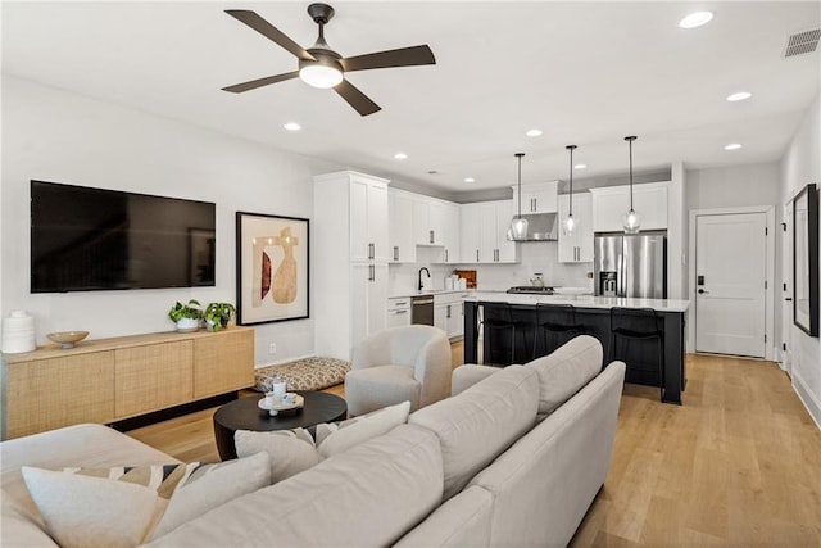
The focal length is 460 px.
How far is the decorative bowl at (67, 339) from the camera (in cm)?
337.1
